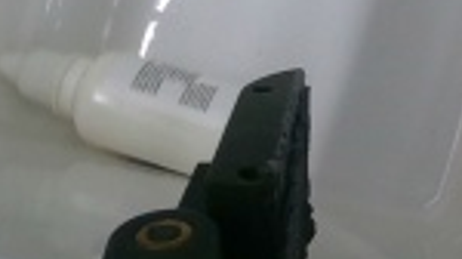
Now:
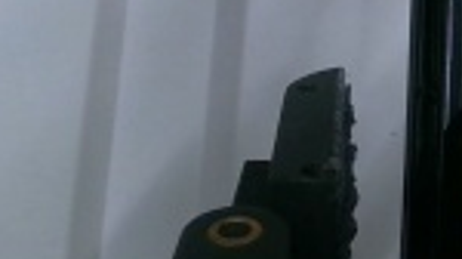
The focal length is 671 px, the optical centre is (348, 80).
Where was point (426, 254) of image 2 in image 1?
moved
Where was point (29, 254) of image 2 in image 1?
out of view
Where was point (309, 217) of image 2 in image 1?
on the gripper
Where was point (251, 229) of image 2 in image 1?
on the gripper
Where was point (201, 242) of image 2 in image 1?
on the gripper
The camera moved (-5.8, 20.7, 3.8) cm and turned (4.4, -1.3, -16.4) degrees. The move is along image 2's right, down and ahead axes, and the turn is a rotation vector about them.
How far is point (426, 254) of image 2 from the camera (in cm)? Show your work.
In image 1: it moved, so can't triangulate
Depth ≈ 9.0 cm
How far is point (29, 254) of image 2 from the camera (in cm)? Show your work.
In image 1: out of view, so can't triangulate
Depth ≈ 13.3 cm
